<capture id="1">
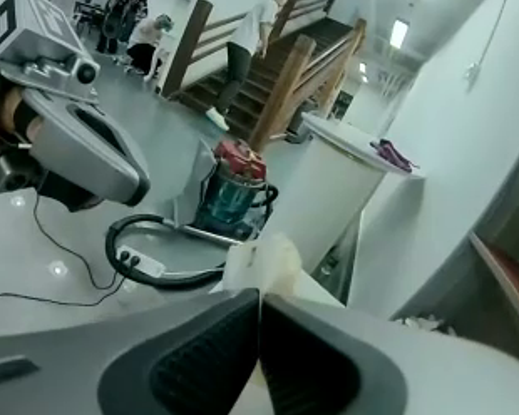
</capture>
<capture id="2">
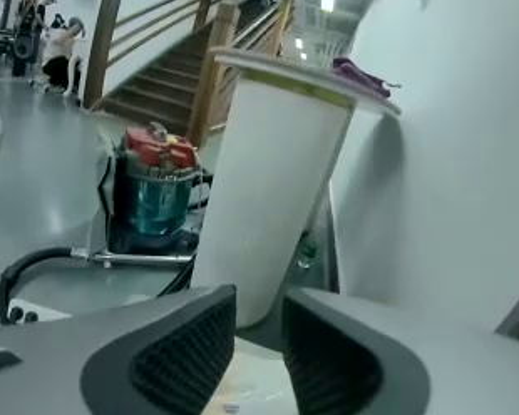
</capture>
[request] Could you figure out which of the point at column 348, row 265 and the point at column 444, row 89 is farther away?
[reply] point at column 348, row 265
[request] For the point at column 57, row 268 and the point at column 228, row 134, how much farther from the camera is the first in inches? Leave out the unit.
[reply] 6.0
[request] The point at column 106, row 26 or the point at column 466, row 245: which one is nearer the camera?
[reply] point at column 466, row 245
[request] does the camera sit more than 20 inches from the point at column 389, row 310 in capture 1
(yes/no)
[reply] yes
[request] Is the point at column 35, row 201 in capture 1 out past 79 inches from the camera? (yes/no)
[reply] no
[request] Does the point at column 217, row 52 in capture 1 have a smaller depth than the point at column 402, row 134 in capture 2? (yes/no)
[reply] no
